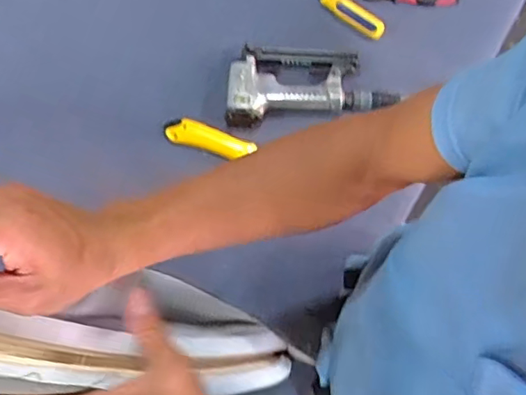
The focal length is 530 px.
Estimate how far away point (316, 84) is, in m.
0.761
